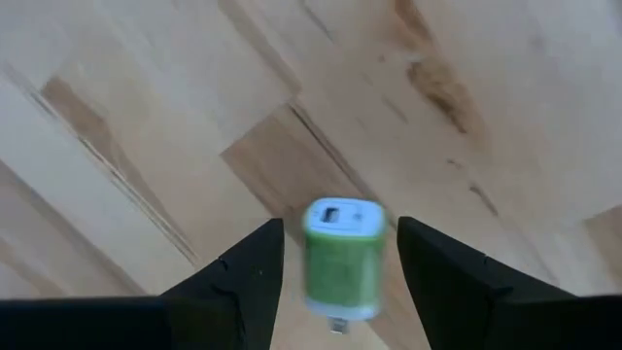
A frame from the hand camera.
- object length the small green charger block: 4.2 cm
- depth at the small green charger block: 10.4 cm
